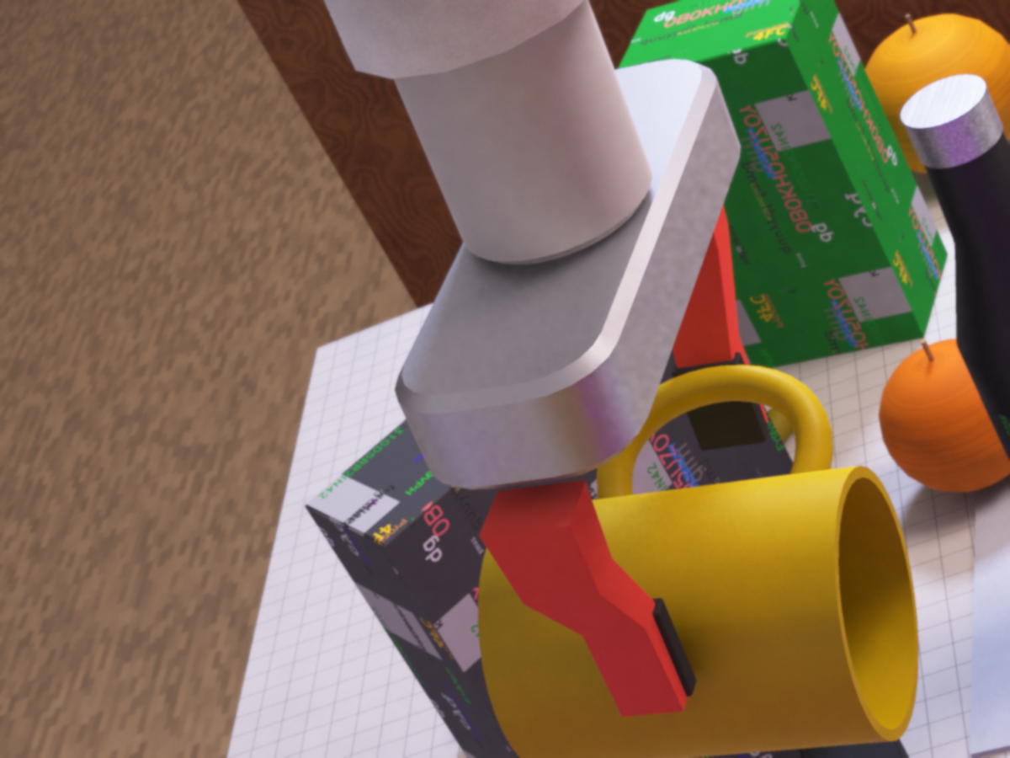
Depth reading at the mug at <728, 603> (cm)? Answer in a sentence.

The range from the camera to the mug at <728, 603> is 62.4 centimeters.

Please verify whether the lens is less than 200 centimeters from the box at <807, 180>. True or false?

true

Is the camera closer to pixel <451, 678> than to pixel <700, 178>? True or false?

false

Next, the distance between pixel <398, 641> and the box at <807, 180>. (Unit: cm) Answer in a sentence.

The distance of pixel <398, 641> from the box at <807, 180> is about 34.0 centimeters.

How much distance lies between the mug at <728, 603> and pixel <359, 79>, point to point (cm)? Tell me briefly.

Straight-line distance, the mug at <728, 603> to pixel <359, 79>: 101.1 centimeters.

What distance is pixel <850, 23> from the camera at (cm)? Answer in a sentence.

Pixel <850, 23> lies at roughly 155.2 centimeters from the camera.

